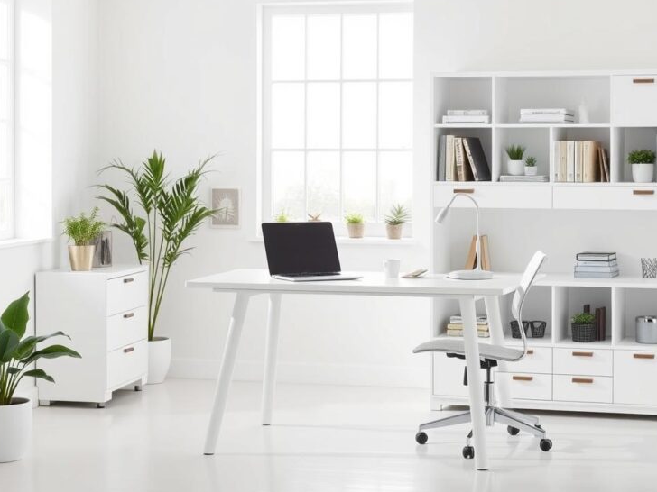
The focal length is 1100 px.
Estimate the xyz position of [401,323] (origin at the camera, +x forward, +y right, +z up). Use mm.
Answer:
(6843, 452, -479)

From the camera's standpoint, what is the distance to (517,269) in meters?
6.54

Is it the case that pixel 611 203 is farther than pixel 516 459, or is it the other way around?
pixel 611 203

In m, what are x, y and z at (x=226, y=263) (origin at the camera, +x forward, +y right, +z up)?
(7.09, -0.65, -0.11)

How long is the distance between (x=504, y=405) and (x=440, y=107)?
1.77m

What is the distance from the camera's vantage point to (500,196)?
6130mm

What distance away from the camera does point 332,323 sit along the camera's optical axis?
6.96 metres

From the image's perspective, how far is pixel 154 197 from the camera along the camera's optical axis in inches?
276

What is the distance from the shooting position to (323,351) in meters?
6.99

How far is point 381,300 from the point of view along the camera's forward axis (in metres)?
6.88

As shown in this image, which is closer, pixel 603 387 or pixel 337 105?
pixel 603 387

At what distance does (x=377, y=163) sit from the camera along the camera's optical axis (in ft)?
22.7

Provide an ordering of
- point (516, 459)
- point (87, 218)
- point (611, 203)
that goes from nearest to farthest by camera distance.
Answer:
point (516, 459), point (611, 203), point (87, 218)

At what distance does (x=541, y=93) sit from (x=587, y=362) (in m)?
1.61

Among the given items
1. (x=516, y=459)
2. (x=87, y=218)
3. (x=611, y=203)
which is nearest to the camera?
(x=516, y=459)

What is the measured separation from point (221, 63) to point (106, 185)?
3.49 feet

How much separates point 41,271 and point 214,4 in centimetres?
204

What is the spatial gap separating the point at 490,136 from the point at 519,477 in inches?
93.4

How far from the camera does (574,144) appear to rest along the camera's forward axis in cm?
604

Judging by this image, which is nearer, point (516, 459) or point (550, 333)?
point (516, 459)

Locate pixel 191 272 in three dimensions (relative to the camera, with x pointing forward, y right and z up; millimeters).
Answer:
(7148, -884, -172)

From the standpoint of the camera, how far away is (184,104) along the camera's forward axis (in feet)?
23.3

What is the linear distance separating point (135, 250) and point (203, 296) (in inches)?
20.8
